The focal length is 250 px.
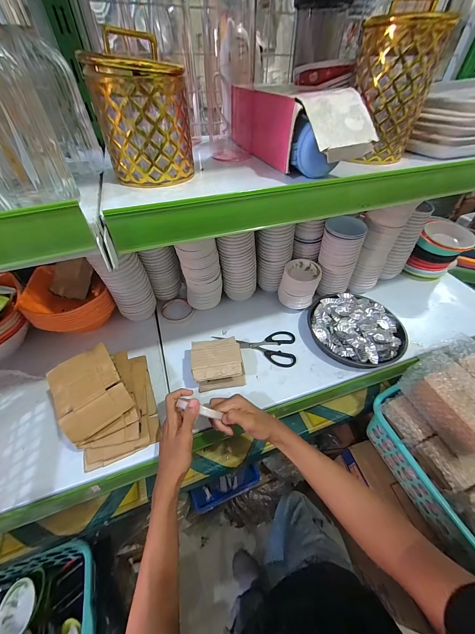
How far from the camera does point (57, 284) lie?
0.559m

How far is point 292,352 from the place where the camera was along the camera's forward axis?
552 mm

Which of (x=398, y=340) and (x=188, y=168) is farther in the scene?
(x=398, y=340)

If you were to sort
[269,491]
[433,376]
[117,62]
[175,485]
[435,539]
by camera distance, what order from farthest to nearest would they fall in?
[269,491], [435,539], [433,376], [175,485], [117,62]

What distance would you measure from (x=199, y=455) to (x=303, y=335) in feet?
1.168

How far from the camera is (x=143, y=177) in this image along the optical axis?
0.931ft

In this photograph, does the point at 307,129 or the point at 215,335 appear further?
the point at 215,335

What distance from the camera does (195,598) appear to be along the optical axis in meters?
1.407

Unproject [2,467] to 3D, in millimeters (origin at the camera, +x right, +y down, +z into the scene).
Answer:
(-392, 250, 410)

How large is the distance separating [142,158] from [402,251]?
65.7 cm

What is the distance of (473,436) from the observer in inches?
15.95

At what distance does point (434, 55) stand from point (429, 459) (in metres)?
0.600

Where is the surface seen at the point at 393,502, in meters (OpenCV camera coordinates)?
(0.351, 0.415, 0.552)

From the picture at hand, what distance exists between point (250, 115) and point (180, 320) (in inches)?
17.32

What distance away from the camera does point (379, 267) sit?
0.646 metres

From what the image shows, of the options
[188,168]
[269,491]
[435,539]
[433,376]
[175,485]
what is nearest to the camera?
[188,168]

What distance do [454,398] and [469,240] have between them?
47.8 centimetres

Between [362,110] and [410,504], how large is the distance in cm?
73.9

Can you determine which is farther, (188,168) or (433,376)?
(433,376)

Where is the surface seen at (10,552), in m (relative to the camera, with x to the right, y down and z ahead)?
(-0.404, 0.419, 0.438)

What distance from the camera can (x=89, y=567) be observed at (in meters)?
0.494

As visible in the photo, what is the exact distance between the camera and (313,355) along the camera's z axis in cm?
55.1

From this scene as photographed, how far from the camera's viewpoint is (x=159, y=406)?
1.556 feet
